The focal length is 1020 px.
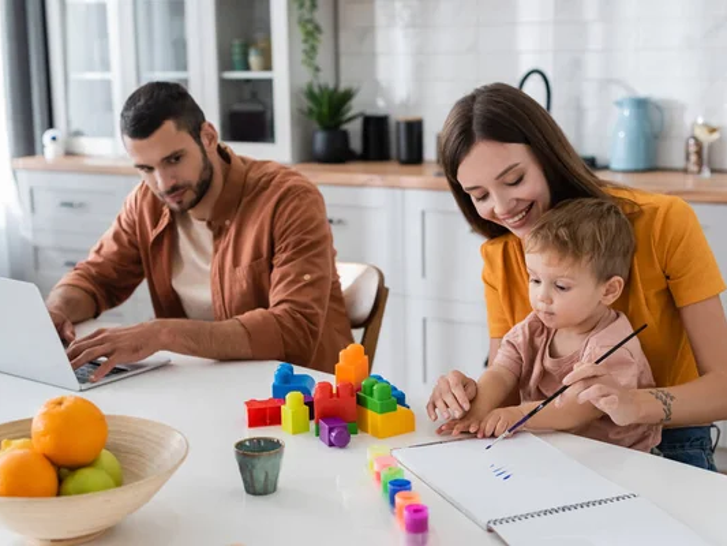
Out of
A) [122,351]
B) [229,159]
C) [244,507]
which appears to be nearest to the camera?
[244,507]

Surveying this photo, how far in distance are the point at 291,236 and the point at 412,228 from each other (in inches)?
56.8

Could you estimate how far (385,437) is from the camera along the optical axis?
1.60 meters

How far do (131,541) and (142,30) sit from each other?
11.5ft

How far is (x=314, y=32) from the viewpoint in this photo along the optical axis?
4.14 meters

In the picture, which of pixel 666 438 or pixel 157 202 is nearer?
pixel 666 438

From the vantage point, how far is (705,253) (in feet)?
5.81

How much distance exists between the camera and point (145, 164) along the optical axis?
2.33 meters

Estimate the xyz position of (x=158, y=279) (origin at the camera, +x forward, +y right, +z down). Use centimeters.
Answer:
(251, -50, 2)

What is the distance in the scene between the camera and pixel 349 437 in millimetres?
1568

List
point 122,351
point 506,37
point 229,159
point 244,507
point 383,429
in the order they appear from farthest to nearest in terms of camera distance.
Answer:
1. point 506,37
2. point 229,159
3. point 122,351
4. point 383,429
5. point 244,507

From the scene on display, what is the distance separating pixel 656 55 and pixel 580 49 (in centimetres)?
29

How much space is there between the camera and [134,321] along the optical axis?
4.31 meters

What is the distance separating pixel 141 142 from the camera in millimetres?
2298

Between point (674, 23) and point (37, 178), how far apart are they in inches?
107

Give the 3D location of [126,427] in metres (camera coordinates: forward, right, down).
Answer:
(1.37, -0.32, 0.21)

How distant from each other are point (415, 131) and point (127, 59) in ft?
4.34

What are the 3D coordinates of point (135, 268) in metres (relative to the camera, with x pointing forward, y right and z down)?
(2.61, -0.58, -0.01)

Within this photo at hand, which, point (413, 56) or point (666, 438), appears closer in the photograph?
point (666, 438)

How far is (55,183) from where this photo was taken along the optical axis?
4.43 meters

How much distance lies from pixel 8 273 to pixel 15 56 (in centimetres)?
97

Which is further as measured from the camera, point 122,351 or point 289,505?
point 122,351

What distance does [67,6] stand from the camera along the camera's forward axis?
15.0ft
